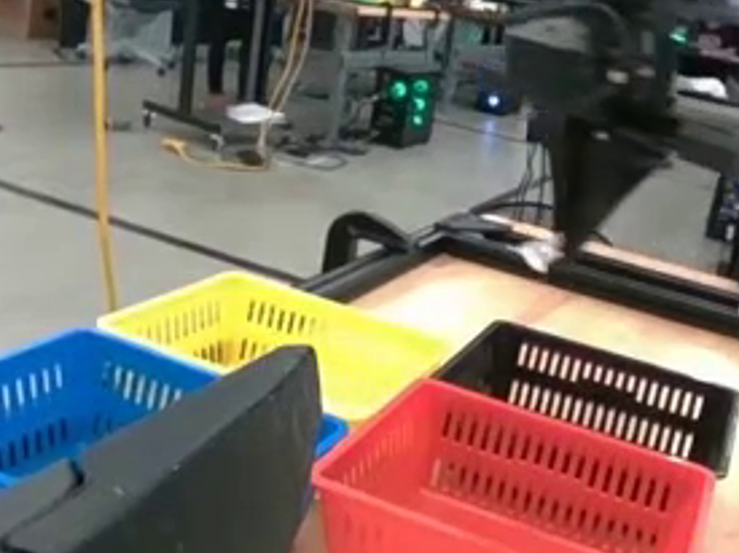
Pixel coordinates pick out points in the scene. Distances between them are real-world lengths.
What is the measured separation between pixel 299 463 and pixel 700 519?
0.296 meters

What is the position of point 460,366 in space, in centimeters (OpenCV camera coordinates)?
(5.2, 4.9, 48.1)

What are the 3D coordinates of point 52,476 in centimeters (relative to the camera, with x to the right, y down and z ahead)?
(-2.5, 1.6, 7.9)

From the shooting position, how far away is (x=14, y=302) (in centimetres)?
249.6

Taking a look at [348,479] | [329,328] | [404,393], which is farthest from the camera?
[329,328]

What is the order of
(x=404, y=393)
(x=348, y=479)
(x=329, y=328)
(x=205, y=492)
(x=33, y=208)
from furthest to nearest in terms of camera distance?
1. (x=33, y=208)
2. (x=329, y=328)
3. (x=404, y=393)
4. (x=348, y=479)
5. (x=205, y=492)

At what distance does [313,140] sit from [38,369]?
4071 millimetres

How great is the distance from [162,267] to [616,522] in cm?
251.5

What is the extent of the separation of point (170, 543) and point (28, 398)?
1.235 feet

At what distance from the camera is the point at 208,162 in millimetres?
3917

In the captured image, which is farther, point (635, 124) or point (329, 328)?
point (329, 328)

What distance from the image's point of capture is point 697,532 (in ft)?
1.108

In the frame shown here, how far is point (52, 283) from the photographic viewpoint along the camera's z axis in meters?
2.639

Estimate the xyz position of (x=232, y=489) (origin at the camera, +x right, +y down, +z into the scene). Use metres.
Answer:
(-0.012, 0.020, 0.089)

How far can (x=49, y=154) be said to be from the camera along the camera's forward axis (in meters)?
3.699

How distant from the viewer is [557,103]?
1.401 feet

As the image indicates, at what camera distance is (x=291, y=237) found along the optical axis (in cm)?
311.9

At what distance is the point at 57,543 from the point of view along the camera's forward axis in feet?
0.221

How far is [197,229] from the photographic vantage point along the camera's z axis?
10.177 feet

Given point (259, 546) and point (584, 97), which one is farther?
point (584, 97)

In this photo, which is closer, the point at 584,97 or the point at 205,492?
the point at 205,492

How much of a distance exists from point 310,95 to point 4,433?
4.224 metres
